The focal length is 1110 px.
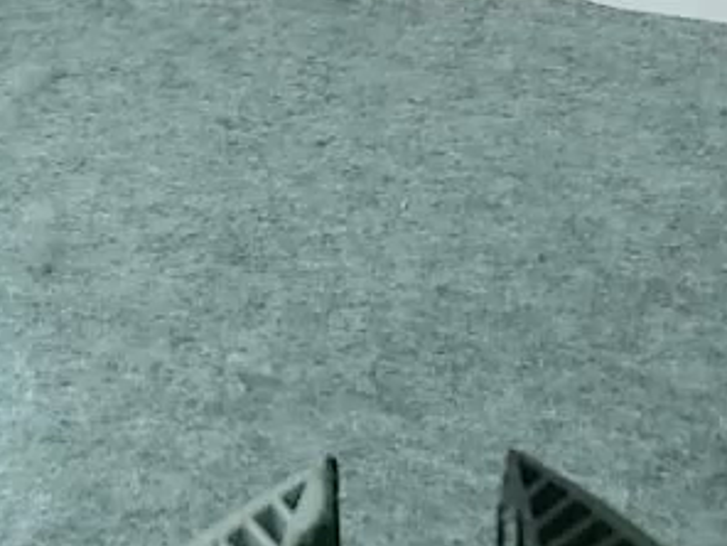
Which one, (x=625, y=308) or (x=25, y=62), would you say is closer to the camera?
(x=625, y=308)

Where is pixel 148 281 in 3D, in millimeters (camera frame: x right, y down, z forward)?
(-66, 3, 348)

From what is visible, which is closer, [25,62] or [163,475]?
[163,475]

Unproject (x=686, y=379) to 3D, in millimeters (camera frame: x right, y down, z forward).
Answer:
(90, 30, 301)

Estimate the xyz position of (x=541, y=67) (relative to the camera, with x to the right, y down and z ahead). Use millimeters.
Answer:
(71, -82, 438)

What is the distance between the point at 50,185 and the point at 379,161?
112 millimetres

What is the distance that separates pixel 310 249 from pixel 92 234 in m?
0.07

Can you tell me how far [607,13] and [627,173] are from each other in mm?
120

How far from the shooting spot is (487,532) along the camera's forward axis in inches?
10.48

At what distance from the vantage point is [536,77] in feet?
1.42

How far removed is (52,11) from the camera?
0.49 metres

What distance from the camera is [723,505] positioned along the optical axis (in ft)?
0.88

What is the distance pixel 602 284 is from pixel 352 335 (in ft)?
0.26

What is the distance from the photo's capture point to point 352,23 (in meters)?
0.47

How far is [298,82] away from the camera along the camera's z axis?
438 mm

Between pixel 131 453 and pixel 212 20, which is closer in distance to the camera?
pixel 131 453

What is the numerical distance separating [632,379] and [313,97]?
185 millimetres

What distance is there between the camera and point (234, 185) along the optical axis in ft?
1.27

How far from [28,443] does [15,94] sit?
0.19m

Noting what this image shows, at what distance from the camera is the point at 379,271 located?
346 mm

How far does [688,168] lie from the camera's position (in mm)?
381
